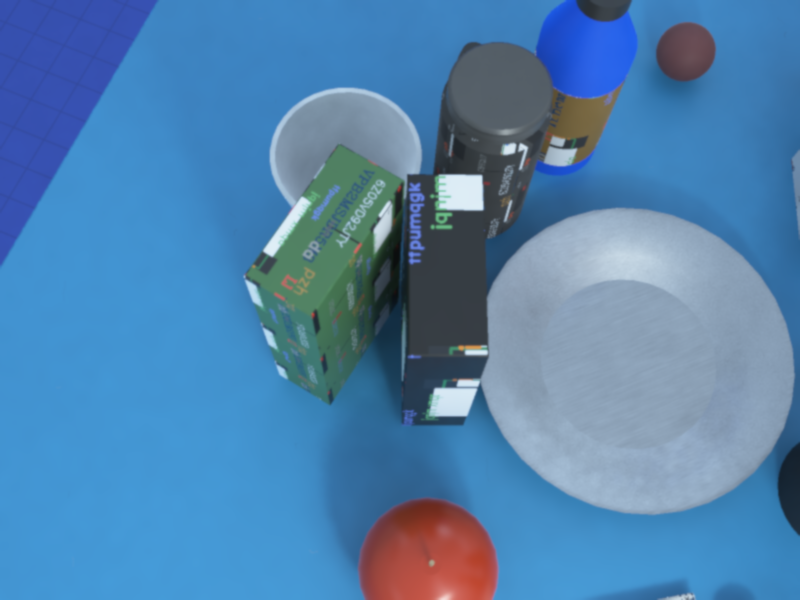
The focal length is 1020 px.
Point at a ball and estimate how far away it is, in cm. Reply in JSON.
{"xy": [685, 51], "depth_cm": 68.5}
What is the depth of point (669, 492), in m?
0.608
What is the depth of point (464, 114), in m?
0.541
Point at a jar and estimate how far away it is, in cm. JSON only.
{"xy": [495, 125], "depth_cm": 53.9}
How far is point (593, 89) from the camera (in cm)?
58.7
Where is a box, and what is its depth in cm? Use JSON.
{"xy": [443, 298], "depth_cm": 49.5}
